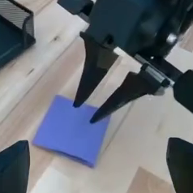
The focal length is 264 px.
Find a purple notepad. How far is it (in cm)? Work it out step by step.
Location: (74, 129)
Edges: (44, 117), (103, 141)
Size in pixels = √((103 - 44)² + (141 - 117)²) = 64 px
Physical size ≈ 7.7 cm
Distance = focal length × physical size / size in pixels = 264 × 7.7 / 64 = 31.8 cm
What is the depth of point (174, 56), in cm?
41.7
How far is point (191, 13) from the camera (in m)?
0.23
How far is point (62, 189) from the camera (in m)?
0.28
